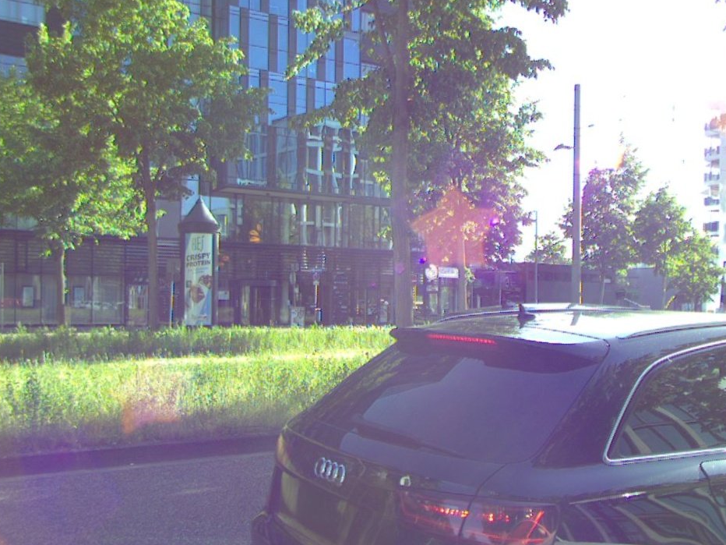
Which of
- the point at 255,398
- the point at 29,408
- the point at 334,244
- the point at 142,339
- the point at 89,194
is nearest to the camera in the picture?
the point at 29,408

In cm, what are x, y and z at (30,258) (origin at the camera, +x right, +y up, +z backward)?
(-1811, 74, -4137)

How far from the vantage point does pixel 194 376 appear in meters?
9.45

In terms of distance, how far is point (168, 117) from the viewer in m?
18.1

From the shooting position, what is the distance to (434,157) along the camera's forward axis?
72.7 feet

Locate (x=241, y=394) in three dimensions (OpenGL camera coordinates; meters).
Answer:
(-1.32, -1.27, -8.21)

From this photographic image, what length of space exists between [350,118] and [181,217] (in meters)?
21.2

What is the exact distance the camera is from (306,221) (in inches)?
2197

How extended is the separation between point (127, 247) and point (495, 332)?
1701 inches

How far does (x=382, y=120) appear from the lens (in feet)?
32.2

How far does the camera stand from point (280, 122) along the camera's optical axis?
30.2 ft

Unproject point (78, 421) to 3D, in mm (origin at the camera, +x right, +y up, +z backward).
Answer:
(-2663, -1334, -7054)

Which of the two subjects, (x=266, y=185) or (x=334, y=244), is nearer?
(x=266, y=185)

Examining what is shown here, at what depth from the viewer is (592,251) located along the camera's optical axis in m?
46.5

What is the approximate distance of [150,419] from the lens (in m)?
7.22

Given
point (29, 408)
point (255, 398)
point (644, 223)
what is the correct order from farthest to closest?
point (644, 223) > point (255, 398) > point (29, 408)

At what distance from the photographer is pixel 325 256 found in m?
50.3

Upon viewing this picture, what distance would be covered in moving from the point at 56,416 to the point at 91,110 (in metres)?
12.7

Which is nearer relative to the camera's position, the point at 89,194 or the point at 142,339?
the point at 142,339

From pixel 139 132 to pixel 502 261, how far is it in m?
25.7

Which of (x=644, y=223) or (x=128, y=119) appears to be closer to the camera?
(x=128, y=119)

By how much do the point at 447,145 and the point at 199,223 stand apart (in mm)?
10902

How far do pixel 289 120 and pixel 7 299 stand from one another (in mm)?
36491
